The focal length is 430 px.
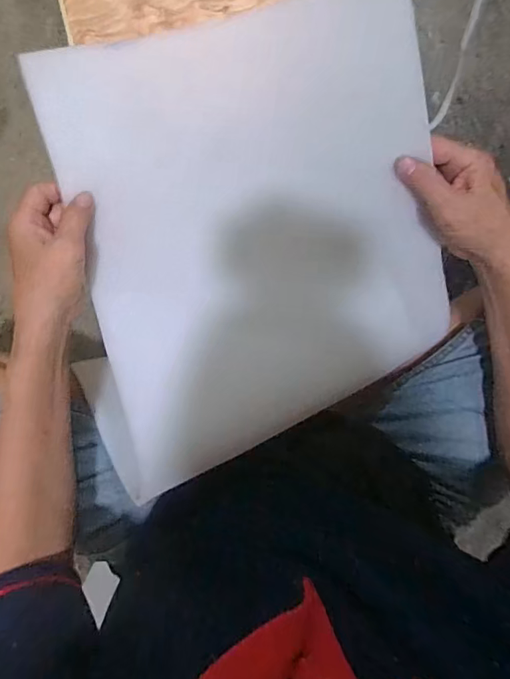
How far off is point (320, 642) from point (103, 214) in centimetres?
33.6

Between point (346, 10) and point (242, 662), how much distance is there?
0.46 m

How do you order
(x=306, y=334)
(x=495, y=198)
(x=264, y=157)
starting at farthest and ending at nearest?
(x=306, y=334) > (x=264, y=157) > (x=495, y=198)

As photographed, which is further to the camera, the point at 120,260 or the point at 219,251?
the point at 219,251

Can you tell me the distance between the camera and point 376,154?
0.40 metres

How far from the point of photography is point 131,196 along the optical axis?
388 millimetres

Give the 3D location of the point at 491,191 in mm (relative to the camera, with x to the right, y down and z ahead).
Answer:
(190, -127, 369)

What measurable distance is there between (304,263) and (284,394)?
133mm

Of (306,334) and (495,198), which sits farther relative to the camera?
(306,334)

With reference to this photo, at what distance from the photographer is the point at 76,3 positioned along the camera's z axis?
1.324ft

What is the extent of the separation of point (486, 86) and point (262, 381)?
0.72 metres

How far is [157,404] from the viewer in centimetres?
43.3

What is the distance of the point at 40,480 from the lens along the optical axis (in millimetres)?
347

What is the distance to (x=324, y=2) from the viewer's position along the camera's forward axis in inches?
13.73

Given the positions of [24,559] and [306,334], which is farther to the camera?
[306,334]

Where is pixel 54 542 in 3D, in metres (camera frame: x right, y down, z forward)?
(-0.164, 0.156, 0.362)

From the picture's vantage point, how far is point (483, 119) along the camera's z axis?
30.55 inches

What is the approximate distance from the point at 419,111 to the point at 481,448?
1.060ft

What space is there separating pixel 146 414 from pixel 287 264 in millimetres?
204

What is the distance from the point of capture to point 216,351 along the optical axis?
1.489ft

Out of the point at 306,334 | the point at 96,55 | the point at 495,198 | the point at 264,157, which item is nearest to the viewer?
the point at 96,55

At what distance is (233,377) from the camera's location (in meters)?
0.46

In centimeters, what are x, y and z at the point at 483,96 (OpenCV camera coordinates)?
(40.5, -44.6, 77.5)
